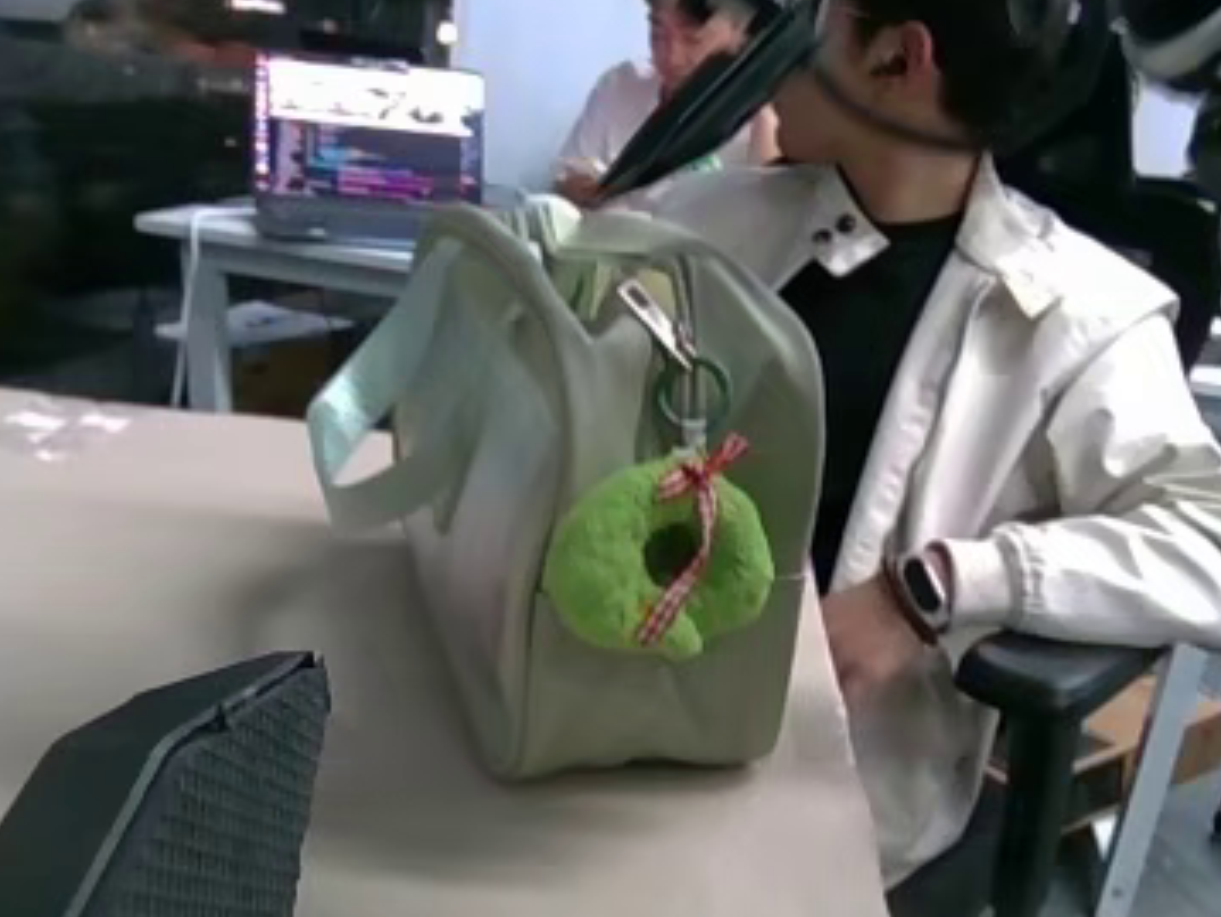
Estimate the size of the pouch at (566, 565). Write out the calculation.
Actual size ≈ 16.9 cm
Edges: (566, 206), (566, 768)
Size in pixels = 768 - 206 = 562 px
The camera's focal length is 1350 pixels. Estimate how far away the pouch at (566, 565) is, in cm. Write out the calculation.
Depth = focal length × actual size / size in pixels = 1350 × 16.9 / 562 = 40.6 cm
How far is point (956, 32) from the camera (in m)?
0.67
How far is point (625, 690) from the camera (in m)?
0.40
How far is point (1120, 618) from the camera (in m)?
0.90
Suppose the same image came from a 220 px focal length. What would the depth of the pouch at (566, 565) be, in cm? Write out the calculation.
Depth = focal length × actual size / size in pixels = 220 × 16.9 / 562 = 6.6 cm
